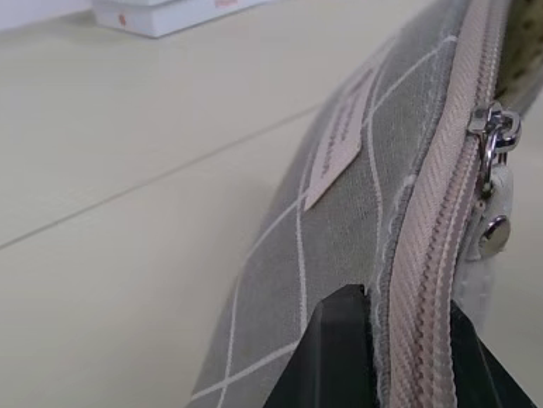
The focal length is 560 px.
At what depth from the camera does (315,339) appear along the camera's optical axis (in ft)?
0.230

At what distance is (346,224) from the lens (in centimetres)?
11.9

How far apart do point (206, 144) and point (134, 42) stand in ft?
0.738

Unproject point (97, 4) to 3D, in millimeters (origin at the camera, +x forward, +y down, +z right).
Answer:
(527, -176, -153)

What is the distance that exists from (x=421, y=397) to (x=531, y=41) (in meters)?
0.103

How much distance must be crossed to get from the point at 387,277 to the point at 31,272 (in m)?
0.198

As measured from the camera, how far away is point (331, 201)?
0.132m

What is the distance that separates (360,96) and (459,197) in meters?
0.070

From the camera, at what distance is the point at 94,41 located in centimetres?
51.5

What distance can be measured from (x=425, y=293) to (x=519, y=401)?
0.056 feet

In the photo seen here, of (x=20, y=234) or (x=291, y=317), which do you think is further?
(x=20, y=234)

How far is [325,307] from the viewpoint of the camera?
0.257 ft

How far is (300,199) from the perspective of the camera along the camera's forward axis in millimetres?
151

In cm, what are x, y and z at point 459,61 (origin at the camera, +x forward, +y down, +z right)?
(10.1, -2.6, 3.4)

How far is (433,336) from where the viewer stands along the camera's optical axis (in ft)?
0.210

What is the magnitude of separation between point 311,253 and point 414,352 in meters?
0.067

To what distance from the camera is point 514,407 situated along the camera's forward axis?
0.060 m

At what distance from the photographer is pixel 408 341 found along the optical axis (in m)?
0.064

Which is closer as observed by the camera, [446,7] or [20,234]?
[446,7]

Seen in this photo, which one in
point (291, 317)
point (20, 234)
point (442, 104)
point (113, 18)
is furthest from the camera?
point (113, 18)

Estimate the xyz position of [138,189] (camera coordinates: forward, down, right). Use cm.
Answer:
(28.4, -0.7, -6.5)

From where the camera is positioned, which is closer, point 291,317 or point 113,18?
point 291,317

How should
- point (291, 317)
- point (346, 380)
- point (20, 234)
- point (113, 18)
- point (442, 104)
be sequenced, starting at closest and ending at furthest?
point (346, 380), point (442, 104), point (291, 317), point (20, 234), point (113, 18)
